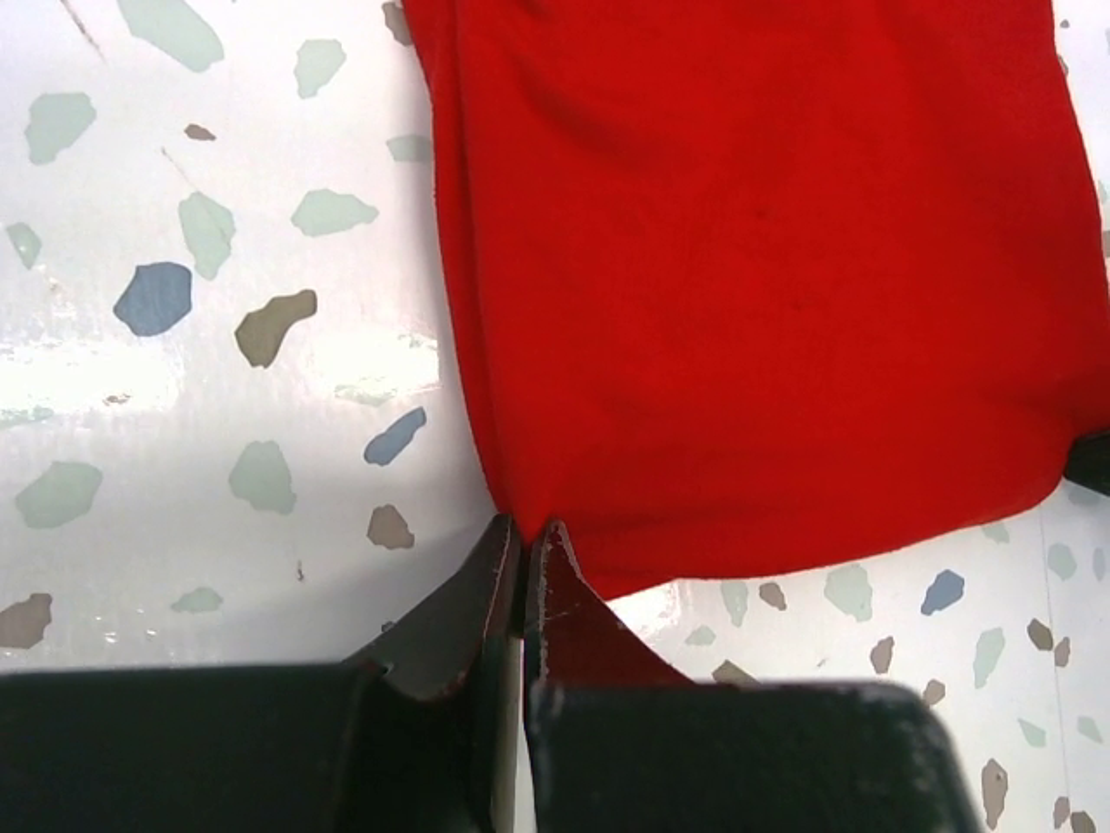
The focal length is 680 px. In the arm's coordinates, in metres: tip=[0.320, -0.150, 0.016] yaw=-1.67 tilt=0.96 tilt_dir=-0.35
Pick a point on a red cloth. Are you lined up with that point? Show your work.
Red cloth: at (772, 255)
Where the gripper would land if it went straight down: (522, 531)
Offset right in the picture ≈ 0.067 m
Offset up in the picture ≈ 0.071 m
Picture right, in the arm's axes = (cos(yaw), sin(yaw)) = (cos(-1.67), sin(-1.67)) = (-0.099, -0.995)
Picture up, in the arm's axes = (-sin(yaw), cos(yaw)) = (0.995, -0.099)
Move = offset right × picture right + offset up × picture up = 0.067 × (-0.099, -0.995) + 0.071 × (0.995, -0.099) = (0.064, -0.074) m
Goal = tip + move = (0.320, -0.150) + (0.064, -0.074) = (0.384, -0.224) m
Distance to move = √(0.064² + (-0.074)²) = 0.098 m
Lined up (within 0.02 m)? 0.098 ≥ 0.02, so no
